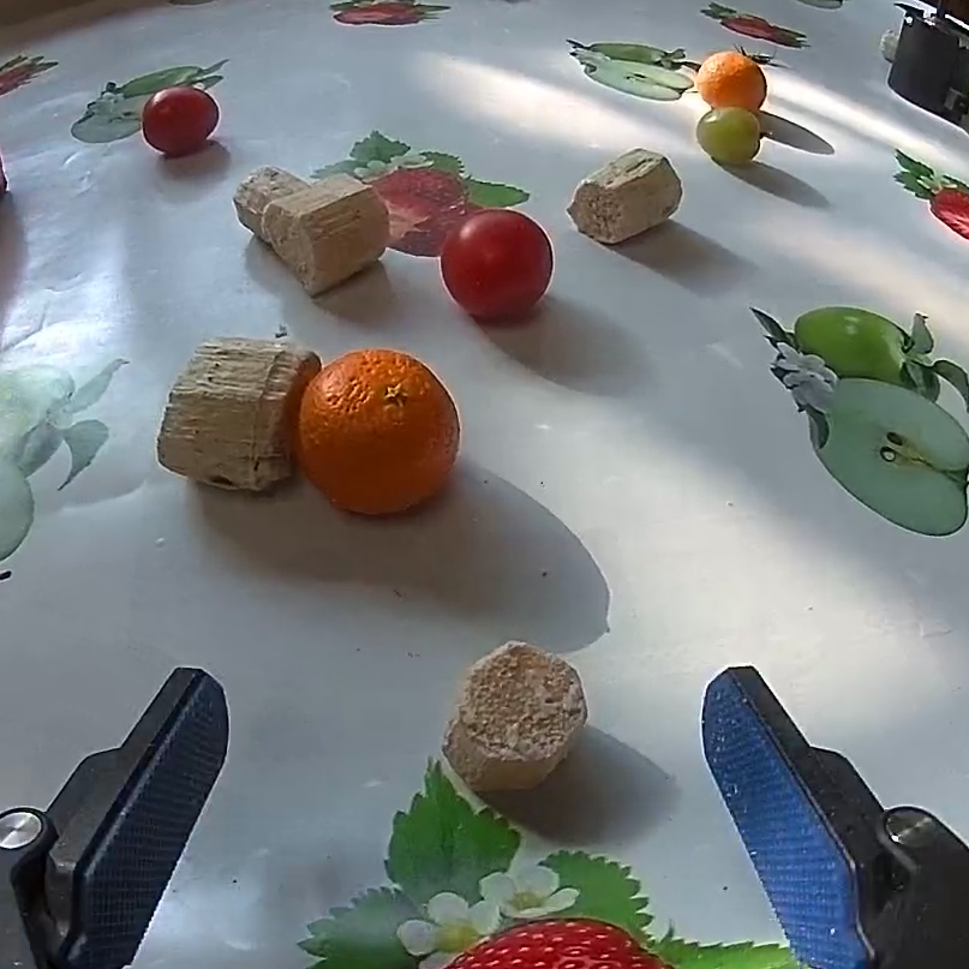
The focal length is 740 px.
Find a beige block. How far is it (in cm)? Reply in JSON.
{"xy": [235, 399], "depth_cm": 15.4}
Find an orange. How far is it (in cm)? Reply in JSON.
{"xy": [376, 442], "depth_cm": 15.1}
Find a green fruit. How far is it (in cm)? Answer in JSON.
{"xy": [896, 453], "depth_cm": 18.6}
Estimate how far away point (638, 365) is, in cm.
20.4
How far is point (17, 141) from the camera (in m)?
0.314
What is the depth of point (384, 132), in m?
0.292
